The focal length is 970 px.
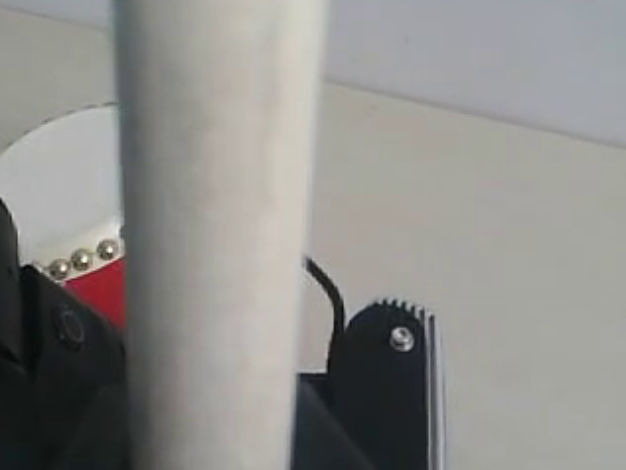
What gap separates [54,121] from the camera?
1.634ft

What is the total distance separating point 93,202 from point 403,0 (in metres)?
0.228

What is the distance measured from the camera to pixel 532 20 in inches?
20.36

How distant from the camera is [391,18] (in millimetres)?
577

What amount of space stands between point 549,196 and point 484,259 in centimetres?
5.5

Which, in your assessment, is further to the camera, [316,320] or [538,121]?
[538,121]

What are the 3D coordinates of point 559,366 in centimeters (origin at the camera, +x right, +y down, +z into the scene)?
(10.9, 5.8, 45.9)

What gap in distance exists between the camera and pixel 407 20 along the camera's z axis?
0.571 meters

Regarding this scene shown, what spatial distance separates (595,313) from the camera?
47.6 centimetres

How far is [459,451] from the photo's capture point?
1.438ft

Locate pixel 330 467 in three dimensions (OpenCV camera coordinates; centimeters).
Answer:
(0.2, 2.2, 9.6)

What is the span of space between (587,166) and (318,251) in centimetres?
15.0

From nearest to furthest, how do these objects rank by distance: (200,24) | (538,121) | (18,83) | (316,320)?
(200,24), (316,320), (538,121), (18,83)

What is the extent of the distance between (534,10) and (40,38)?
42.8 centimetres

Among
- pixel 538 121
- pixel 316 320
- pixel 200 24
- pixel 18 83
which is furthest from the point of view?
pixel 18 83

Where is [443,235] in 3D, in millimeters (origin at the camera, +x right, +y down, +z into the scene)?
(69, 0, 533)

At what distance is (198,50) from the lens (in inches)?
2.29

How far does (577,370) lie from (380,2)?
240 mm

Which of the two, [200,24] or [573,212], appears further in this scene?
[573,212]

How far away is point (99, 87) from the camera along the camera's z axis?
2.305 feet

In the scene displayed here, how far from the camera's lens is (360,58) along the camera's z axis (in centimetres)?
61.9

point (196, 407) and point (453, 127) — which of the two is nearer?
point (196, 407)
